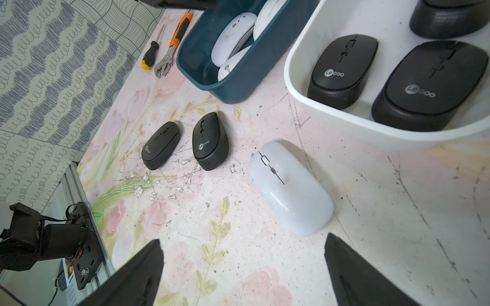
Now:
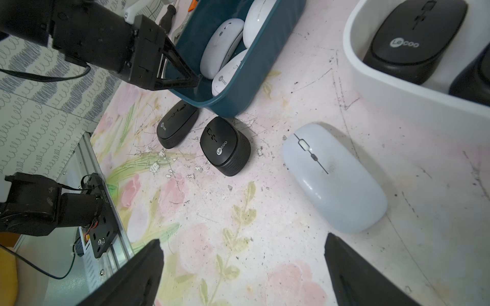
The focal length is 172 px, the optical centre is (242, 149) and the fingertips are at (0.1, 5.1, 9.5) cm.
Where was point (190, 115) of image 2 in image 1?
[172, 137]
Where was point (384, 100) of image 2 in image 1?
[323, 119]
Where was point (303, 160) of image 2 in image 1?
[266, 173]
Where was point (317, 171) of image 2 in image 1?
[276, 183]
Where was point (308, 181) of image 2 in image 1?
[270, 192]
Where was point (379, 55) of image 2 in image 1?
[318, 83]
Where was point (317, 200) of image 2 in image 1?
[278, 208]
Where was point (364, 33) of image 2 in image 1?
[305, 65]
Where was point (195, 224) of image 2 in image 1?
[177, 243]
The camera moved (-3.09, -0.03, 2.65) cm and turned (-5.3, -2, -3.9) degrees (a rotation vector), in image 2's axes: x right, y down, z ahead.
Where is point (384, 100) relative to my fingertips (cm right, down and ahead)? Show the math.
Match in image 1: (323, 119)
Lens distortion: small
Without the rotation = (323, 119) rotated by (5.3, 2, 3.9) degrees = (335, 108)
Shift in x = 335 - 384 = -49 px
Pixels from centre = 335 - 242 = 93 px
Depth = (focal length * move right - pixels from centre * move ahead) / shift = (172 * (-3.09) - 93 * 2.65) / (-49) = (-531.48 - 246.45) / (-49) = -777.93 / (-49) = 15.9 cm
Right of the camera: about 13.2 cm
Down from the camera: about -4.2 cm
From the fingertips = (right, down, depth) - fingertips = (13.2, -4.2, 15.9) - (0.1, 5.1, 9.5) = (13.1, -9.3, 6.4) cm
Between the fingers? no
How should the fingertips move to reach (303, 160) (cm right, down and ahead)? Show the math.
Match in image 1: (266, 173)
Lens distortion: small
Without the rotation = (266, 173) rotated by (5.3, 2, 3.9) degrees = (271, 159)
Shift in x = 271 - 303 = -32 px
Pixels from centre = 271 - 242 = 29 px
Depth = (focal length * move right - pixels from centre * move ahead) / shift = (172 * (-3.09) - 29 * 2.65) / (-32) = (-531.48 - 76.85) / (-32) = -608.33 / (-32) = 19.0 cm
Right of the camera = (x - centre x) * depth / focal length = (303 - 242) * 19.0 / 172 = 6.7 cm
Down from the camera = (y - centre y) * depth / focal length = (160 - 149) * 19.0 / 172 = 1.2 cm
From the fingertips = (right, down, depth) - fingertips = (6.7, 1.2, 19.0) - (0.1, 5.1, 9.5) = (6.6, -3.9, 9.5) cm
Between the fingers? no
